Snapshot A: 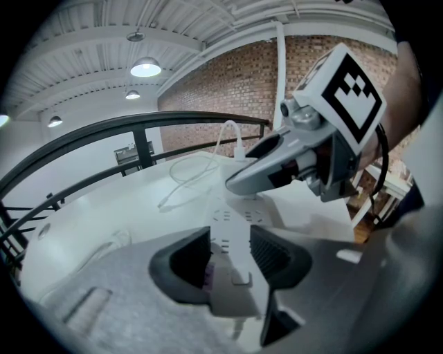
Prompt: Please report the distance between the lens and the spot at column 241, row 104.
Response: Roughly 62.3 inches.

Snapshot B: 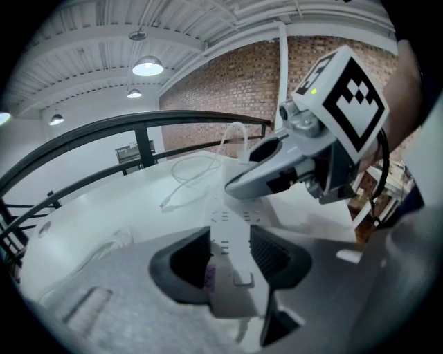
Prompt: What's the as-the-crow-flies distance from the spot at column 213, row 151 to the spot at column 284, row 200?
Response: Roughly 94.3 inches.

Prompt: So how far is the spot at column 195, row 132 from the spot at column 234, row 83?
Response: Roughly 64.8 inches.

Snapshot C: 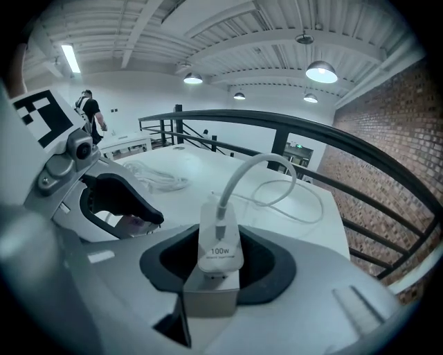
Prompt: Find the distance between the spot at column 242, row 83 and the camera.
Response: Roughly 179.0 inches.

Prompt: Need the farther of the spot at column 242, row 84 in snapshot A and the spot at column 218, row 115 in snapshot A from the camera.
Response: The spot at column 242, row 84 in snapshot A.

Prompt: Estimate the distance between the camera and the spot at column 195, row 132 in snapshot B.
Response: Roughly 107.0 inches.

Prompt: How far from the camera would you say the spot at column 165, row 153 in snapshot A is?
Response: Roughly 21.9 inches.

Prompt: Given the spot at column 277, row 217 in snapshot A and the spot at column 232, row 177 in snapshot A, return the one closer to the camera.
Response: The spot at column 232, row 177 in snapshot A.

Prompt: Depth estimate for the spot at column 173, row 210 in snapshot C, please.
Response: Roughly 7.1 inches.

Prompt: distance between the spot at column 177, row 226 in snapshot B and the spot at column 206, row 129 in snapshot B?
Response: Roughly 101.2 inches.

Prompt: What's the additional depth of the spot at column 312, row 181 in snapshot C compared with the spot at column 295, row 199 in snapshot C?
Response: Roughly 151.4 inches.

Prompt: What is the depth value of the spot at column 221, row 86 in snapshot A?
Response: Roughly 65.6 inches.

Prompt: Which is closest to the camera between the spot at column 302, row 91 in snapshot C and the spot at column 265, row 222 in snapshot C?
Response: The spot at column 265, row 222 in snapshot C.

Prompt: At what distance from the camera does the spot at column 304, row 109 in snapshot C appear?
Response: Roughly 141.9 inches.

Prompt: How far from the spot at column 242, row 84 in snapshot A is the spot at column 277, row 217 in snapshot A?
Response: Roughly 81.2 inches.

